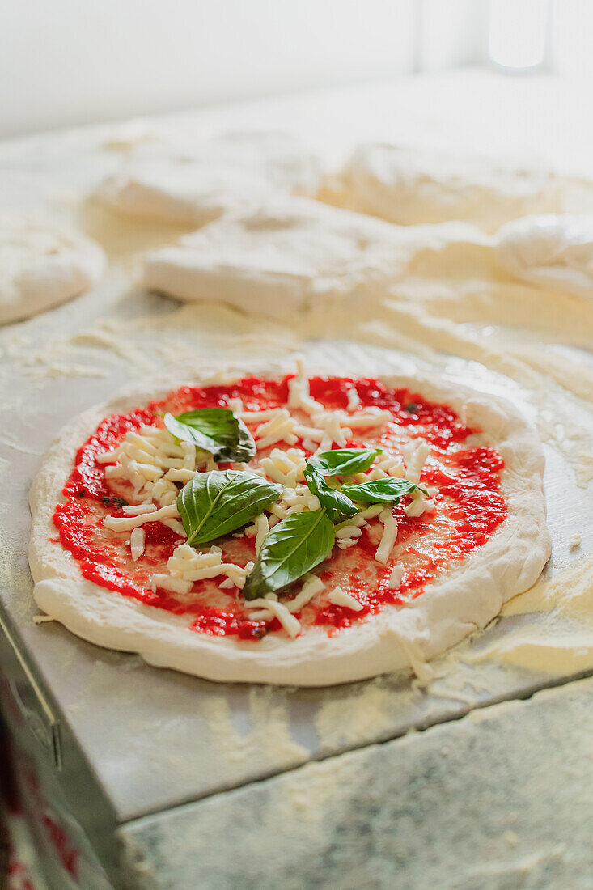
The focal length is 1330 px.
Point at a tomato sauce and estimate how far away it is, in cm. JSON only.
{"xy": [345, 568], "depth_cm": 75.5}
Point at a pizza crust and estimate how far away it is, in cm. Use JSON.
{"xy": [310, 650], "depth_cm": 70.2}
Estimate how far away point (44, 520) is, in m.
0.80
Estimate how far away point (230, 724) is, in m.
0.68
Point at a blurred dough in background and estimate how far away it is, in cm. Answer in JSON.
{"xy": [280, 257], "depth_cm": 109.2}
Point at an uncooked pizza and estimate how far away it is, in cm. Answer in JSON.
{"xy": [290, 525], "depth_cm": 74.9}
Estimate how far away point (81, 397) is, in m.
0.95
